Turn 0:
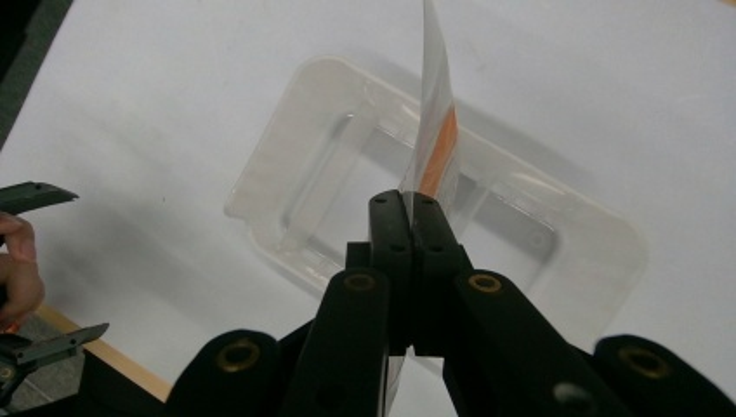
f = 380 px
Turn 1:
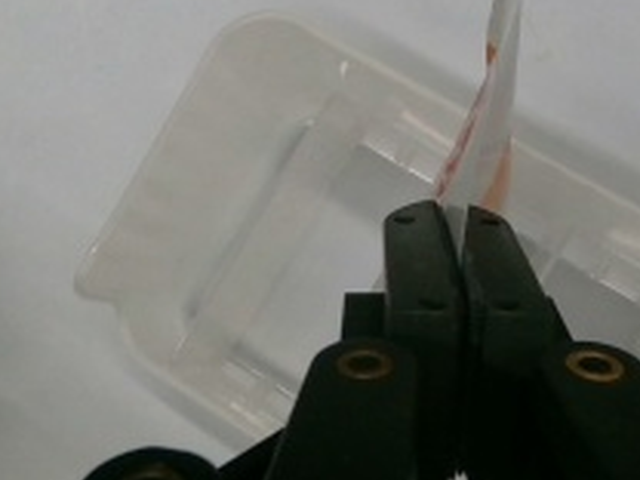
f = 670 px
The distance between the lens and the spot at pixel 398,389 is 69 mm.
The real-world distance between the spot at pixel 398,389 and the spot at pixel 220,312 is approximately 266 mm.
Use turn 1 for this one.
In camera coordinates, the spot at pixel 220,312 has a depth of 328 mm.
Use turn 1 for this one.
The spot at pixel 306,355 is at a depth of 319 mm.
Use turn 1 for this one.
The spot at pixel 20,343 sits 344 mm from the camera.
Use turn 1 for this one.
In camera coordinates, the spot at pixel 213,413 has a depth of 324 mm.
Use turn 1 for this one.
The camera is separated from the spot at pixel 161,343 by 329 mm.
